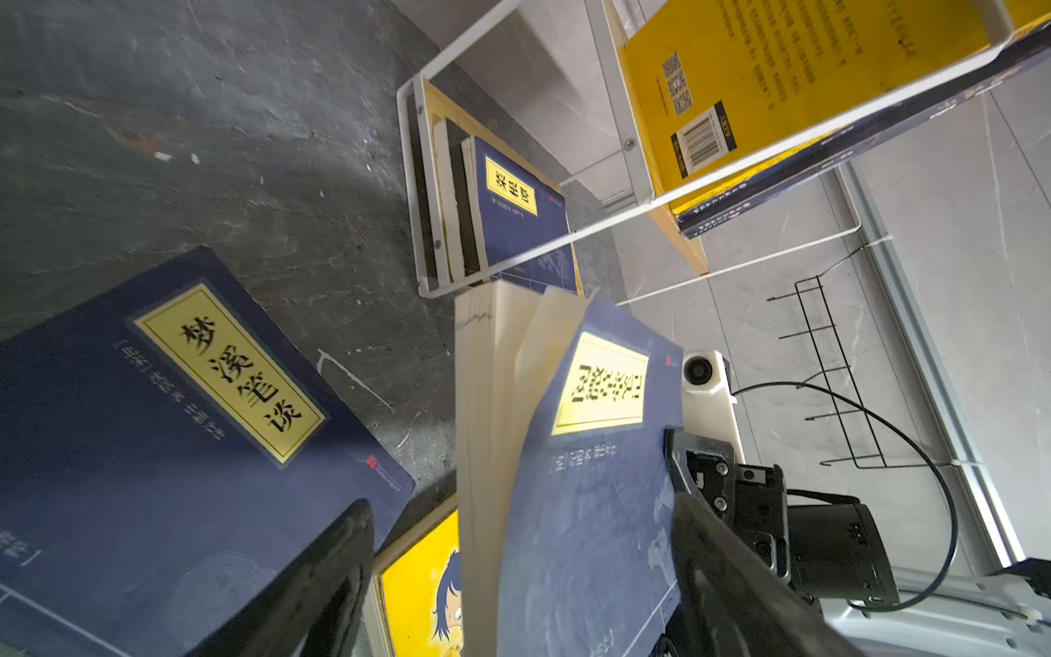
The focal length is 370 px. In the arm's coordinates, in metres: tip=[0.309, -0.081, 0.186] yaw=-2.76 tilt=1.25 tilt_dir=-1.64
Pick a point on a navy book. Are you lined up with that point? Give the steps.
Navy book: at (188, 453)
Going straight down, the gripper lands at: (250, 544)
Gap right in the picture ~ -0.039 m
Gap up in the picture ~ 0.033 m
Picture right, in the arm's axes = (cos(yaw), sin(yaw)) = (cos(-2.76), sin(-2.76)) = (-0.928, -0.372)
Picture up, in the arm's axes = (-sin(yaw), cos(yaw)) = (0.372, -0.928)
Move = gap right * picture right + gap up * picture up = -0.039 * (-0.928, -0.372) + 0.033 * (0.372, -0.928) = (0.048, -0.016) m
Target = tip + move = (0.309, -0.081) + (0.048, -0.016) = (0.357, -0.097) m
Distance to move = sqrt(0.048**2 + (-0.016)**2) = 0.051 m
Lined up (within 0.02 m)? 0.051 >= 0.02, so no
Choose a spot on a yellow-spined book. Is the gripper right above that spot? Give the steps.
Yellow-spined book: at (742, 71)
Going straight down, the gripper lands at: (250, 544)
Gap right in the picture ~ 0.104 m
Gap up in the picture ~ 0.244 m
Picture right, in the arm's axes = (cos(yaw), sin(yaw)) = (cos(-2.76), sin(-2.76)) = (-0.928, -0.372)
Picture up, in the arm's axes = (-sin(yaw), cos(yaw)) = (0.372, -0.928)
Move = gap right * picture right + gap up * picture up = 0.104 * (-0.928, -0.372) + 0.244 * (0.372, -0.928) = (-0.006, -0.265) m
Target = tip + move = (0.309, -0.081) + (-0.006, -0.265) = (0.303, -0.346) m
Distance to move = sqrt((-0.006)**2 + (-0.265)**2) = 0.265 m
Lined up (within 0.02 m)? 0.265 >= 0.02, so no
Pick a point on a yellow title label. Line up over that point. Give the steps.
Yellow title label: at (505, 185)
Going straight down, the gripper lands at: (250, 544)
Gap right in the picture ~ 0.107 m
Gap up in the picture ~ 0.292 m
Picture right, in the arm's axes = (cos(yaw), sin(yaw)) = (cos(-2.76), sin(-2.76)) = (-0.928, -0.372)
Picture up, in the arm's axes = (-sin(yaw), cos(yaw)) = (0.372, -0.928)
Move = gap right * picture right + gap up * picture up = 0.107 * (-0.928, -0.372) + 0.292 * (0.372, -0.928) = (0.009, -0.311) m
Target = tip + move = (0.309, -0.081) + (0.009, -0.311) = (0.318, -0.392) m
Distance to move = sqrt(0.009**2 + (-0.311)**2) = 0.311 m
Lined up already (within 0.02 m)? 0.311 >= 0.02, so no
